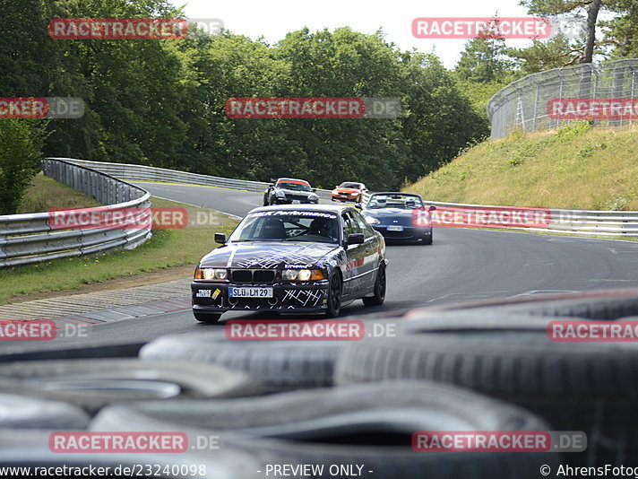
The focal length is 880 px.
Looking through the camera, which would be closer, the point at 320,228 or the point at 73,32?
the point at 320,228

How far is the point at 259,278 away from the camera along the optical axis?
11.1 m

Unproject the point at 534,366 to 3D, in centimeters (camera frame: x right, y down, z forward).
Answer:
(63, 37, 259)

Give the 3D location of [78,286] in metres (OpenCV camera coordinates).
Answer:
(-4.22, 0.83, 15.39)

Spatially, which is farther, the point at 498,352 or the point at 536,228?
the point at 536,228

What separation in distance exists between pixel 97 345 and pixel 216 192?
5246 cm

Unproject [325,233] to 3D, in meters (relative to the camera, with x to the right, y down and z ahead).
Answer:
(0.09, -0.08, 12.36)

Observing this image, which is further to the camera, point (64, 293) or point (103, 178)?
point (103, 178)

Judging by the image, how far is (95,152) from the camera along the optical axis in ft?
240

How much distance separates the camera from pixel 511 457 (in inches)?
80.8

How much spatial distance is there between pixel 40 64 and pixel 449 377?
58.5 metres

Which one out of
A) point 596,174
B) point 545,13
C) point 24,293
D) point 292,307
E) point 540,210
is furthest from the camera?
point 545,13

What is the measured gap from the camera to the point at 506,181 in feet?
177

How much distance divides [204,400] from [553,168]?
5154 cm

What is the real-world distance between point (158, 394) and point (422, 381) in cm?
77

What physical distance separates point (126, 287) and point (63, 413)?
13.9 meters

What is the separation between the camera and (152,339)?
344 cm

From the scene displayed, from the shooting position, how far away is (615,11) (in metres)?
57.5

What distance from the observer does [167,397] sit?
8.09 ft

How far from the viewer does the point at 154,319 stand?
12.0 m

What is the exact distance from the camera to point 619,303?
400cm

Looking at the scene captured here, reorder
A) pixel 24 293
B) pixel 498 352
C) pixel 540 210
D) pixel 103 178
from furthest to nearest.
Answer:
1. pixel 540 210
2. pixel 103 178
3. pixel 24 293
4. pixel 498 352

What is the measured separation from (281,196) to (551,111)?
21.4 meters
